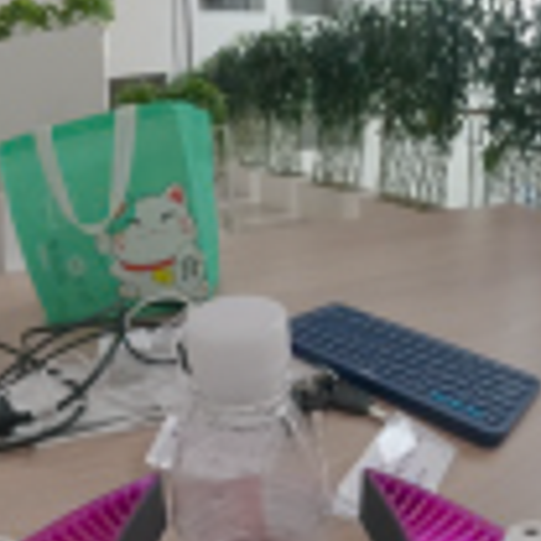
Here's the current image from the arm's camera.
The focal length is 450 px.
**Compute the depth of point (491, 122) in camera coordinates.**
The depth is 220.0 cm.

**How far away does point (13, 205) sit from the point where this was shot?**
Depth: 48.5 cm.

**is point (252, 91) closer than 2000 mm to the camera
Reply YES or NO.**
NO

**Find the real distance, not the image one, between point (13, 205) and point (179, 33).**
Around 661.7 cm.

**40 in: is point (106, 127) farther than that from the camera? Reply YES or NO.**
NO

